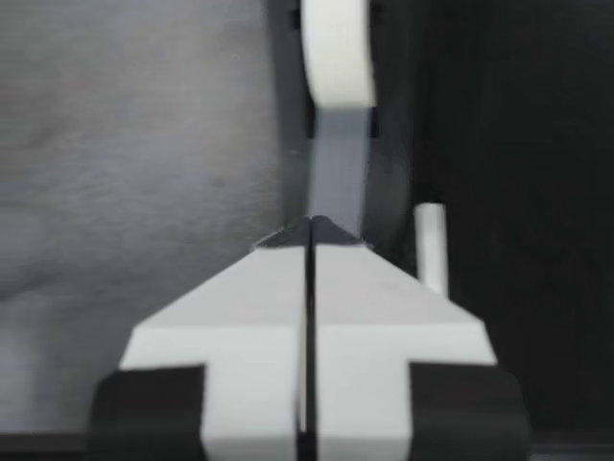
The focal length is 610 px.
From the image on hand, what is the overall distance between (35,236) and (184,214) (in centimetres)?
8.7

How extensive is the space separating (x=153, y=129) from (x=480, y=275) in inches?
6.53

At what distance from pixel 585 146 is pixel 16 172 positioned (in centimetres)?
27.2

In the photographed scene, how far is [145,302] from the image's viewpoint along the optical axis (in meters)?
0.309

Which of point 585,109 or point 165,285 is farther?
point 165,285

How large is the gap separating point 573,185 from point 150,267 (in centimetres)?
19.8

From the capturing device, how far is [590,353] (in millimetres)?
252

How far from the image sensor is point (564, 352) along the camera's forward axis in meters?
0.255

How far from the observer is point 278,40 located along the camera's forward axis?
0.888 feet

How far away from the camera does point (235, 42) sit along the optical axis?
10.90 inches

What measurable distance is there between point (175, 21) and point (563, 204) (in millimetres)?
190

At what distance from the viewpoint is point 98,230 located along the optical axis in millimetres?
309

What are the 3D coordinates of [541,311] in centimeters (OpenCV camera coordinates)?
(9.9, 3.0, 25.6)

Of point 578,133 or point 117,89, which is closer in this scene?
point 578,133

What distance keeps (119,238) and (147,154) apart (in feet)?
0.150

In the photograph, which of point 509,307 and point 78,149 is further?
point 78,149

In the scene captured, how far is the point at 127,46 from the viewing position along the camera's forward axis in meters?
0.291

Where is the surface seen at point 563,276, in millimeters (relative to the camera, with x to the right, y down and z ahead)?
(107, 15, 252)

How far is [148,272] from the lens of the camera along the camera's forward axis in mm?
306

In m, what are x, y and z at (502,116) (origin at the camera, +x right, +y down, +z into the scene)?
(0.082, -0.051, 0.252)

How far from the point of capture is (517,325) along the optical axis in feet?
0.850
